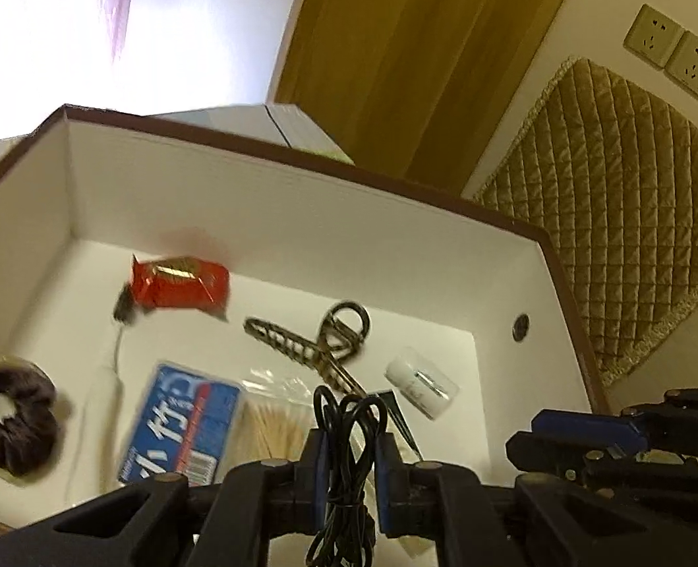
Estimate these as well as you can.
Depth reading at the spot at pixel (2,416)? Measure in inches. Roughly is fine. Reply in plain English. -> 9 in or so.
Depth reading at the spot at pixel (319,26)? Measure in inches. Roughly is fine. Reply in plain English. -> 21 in or so.
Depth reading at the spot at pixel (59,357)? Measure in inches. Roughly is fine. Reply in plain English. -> 11 in or so.
